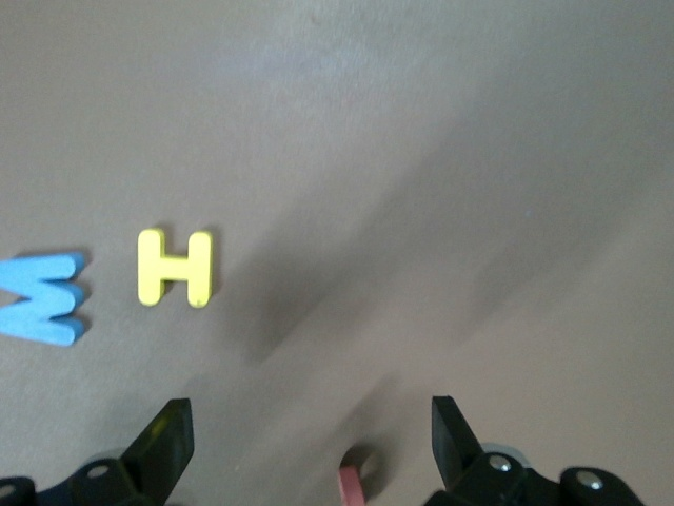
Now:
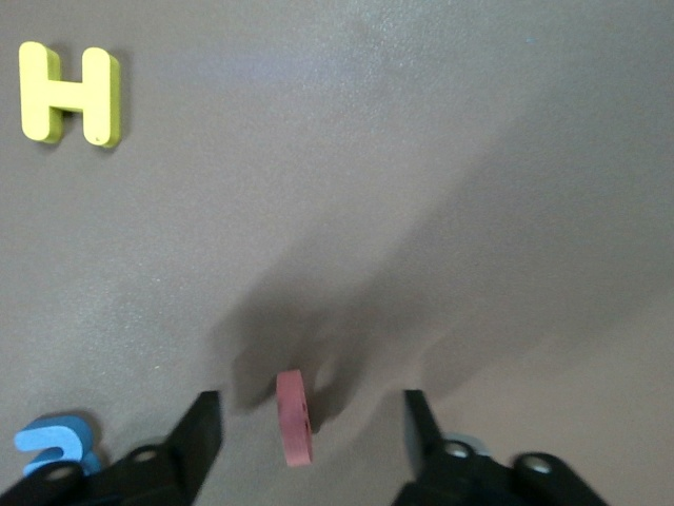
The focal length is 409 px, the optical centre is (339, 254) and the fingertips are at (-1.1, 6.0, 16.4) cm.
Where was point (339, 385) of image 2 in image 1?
[381, 469]
